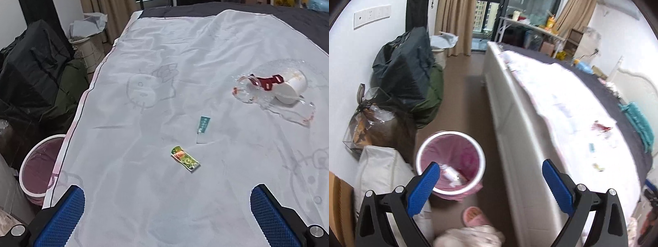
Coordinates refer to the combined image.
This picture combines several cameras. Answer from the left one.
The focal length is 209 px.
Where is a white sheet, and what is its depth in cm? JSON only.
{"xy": [239, 209], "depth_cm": 24.9}
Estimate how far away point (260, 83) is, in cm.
38.6
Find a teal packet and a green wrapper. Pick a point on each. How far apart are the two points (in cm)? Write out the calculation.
Teal packet: at (204, 124), depth ≈ 36.8 cm
Green wrapper: at (186, 159), depth ≈ 31.7 cm
Offset in the image plane ≈ 6.7 cm
Depth offset = 36.8 - 31.7 = 5.1 cm
Straight-line distance = sqrt(offset in the image plane^2 + depth offset^2) = sqrt(6.7^2 + 5.1^2) = 8.4 cm
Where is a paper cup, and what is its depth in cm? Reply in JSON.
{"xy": [293, 88], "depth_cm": 34.5}
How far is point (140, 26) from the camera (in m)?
0.772
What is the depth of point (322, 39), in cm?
63.0
